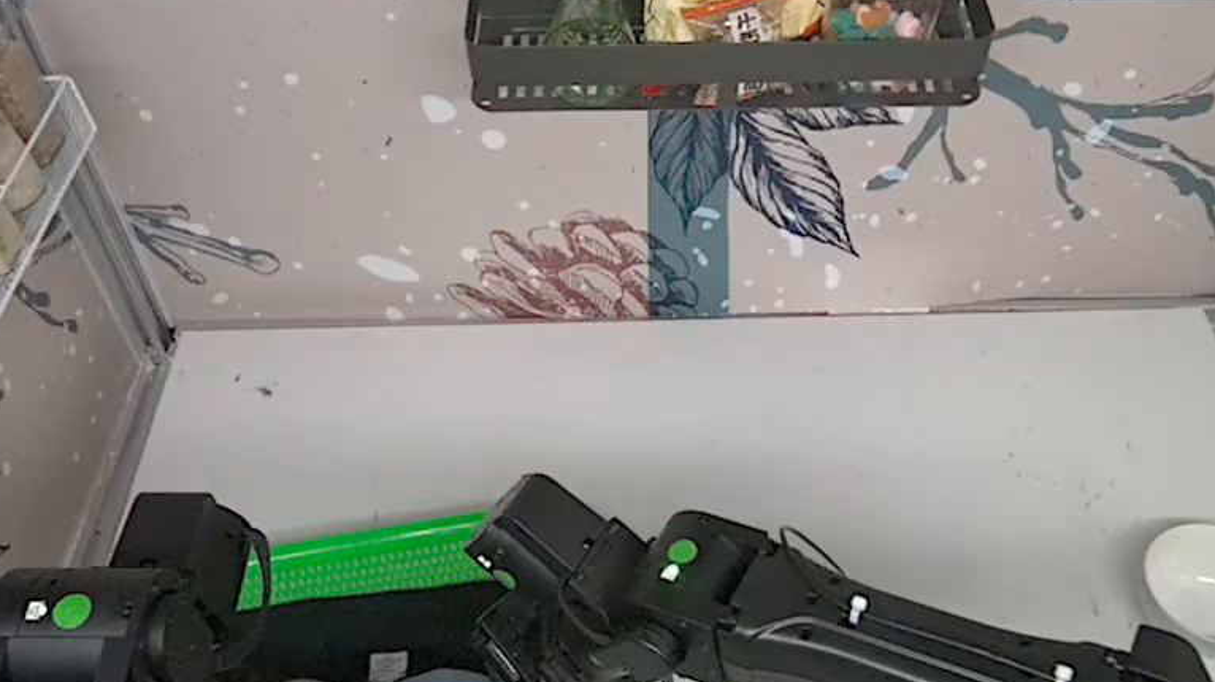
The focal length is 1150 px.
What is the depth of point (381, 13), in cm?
102.1
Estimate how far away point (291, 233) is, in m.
1.196
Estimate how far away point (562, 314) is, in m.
1.270
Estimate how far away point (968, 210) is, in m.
1.211
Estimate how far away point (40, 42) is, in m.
1.005
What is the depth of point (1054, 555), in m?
1.038
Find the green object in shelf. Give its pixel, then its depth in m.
(590, 21), 0.962 m
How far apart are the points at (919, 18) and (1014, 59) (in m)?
0.222
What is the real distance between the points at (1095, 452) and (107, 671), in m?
0.934
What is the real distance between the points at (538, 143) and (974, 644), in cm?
76.1
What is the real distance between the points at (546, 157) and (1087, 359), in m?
0.603
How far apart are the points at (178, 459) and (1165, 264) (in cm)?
105.4
